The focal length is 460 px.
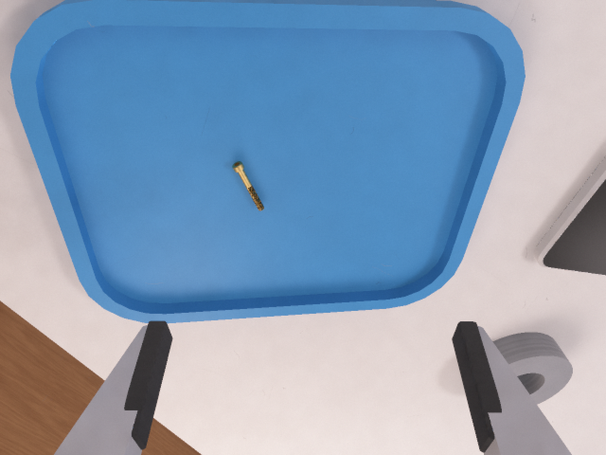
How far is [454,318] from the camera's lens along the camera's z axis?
28.8cm

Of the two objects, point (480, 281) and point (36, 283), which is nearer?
point (36, 283)

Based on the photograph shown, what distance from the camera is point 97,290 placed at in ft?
0.72

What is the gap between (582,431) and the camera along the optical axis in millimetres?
423

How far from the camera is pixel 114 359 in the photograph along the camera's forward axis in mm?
271

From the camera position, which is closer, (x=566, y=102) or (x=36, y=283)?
(x=566, y=102)

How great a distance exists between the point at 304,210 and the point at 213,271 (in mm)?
58

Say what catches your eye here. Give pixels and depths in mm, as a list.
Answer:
- tray (309, 127): 188 mm
- bolt (247, 184): 197 mm

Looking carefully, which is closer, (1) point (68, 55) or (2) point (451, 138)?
(1) point (68, 55)

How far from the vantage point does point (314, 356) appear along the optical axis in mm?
295

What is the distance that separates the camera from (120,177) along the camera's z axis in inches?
7.55

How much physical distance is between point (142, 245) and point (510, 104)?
17.4 centimetres

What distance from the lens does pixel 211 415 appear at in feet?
1.06

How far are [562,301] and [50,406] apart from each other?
47.2 cm

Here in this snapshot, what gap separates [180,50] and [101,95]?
0.04 metres

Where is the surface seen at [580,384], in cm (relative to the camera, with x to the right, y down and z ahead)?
(22.2, 12.5, 36.5)

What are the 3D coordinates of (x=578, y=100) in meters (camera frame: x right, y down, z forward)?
(0.121, -0.056, 0.201)

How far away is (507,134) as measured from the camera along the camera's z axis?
0.19 m
